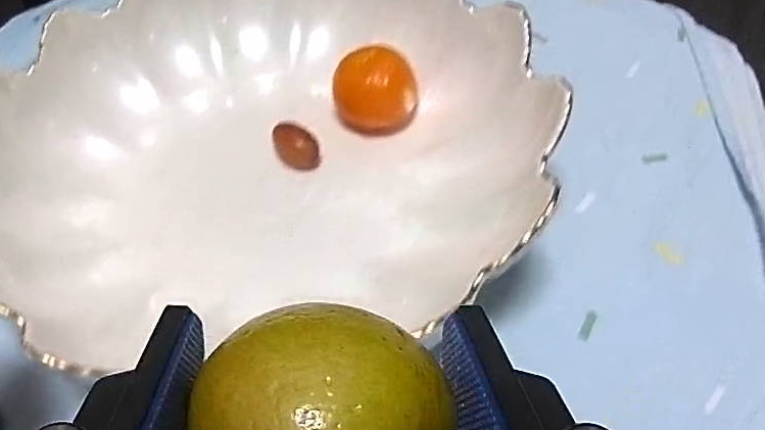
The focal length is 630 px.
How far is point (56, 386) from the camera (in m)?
0.245
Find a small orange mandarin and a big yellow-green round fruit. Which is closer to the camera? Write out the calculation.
Small orange mandarin: pixel (372, 85), depth: about 31.2 cm
Big yellow-green round fruit: pixel (321, 417), depth: about 8.4 cm
Compare the depths: 8.4 < 31.2
Answer: big yellow-green round fruit
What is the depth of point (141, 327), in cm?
25.3
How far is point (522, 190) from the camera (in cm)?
23.9
